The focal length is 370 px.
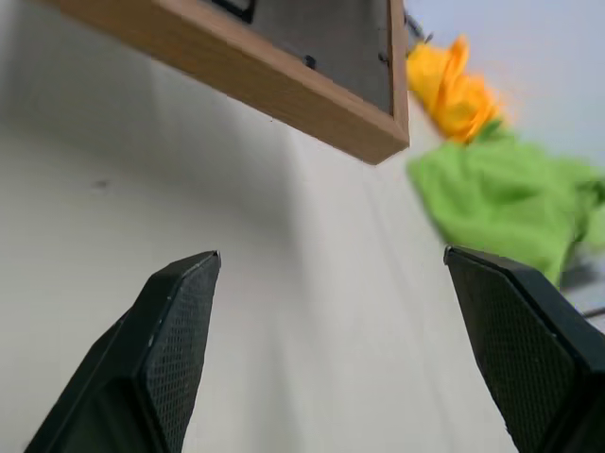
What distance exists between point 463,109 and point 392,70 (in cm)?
50.8

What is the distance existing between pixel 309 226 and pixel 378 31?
117 millimetres

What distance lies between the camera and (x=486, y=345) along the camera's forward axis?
82 millimetres

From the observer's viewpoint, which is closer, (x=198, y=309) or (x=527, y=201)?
(x=198, y=309)

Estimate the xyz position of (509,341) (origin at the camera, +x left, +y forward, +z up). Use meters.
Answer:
(-0.041, 0.071, -0.022)

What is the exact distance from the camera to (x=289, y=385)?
16.8 centimetres

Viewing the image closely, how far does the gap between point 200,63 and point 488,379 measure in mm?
114

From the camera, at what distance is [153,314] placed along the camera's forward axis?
0.066m

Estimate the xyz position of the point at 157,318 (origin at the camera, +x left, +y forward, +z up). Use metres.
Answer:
(0.024, 0.065, -0.016)

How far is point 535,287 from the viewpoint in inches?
2.75

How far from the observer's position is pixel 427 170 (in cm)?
41.9

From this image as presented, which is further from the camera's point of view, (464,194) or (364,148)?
(464,194)

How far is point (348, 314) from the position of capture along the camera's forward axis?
222 mm

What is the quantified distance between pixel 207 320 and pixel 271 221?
131mm

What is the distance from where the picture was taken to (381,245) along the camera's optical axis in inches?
11.48

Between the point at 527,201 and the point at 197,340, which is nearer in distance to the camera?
the point at 197,340

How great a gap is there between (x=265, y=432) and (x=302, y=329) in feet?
0.177

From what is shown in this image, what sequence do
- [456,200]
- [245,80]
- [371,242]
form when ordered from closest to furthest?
[245,80] < [371,242] < [456,200]

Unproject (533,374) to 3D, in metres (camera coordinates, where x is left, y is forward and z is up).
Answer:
(-0.041, 0.064, -0.026)

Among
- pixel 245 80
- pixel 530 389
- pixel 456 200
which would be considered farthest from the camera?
pixel 456 200

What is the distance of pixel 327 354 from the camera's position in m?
0.194

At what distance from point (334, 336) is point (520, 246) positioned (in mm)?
248

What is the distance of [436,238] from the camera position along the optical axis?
381 mm
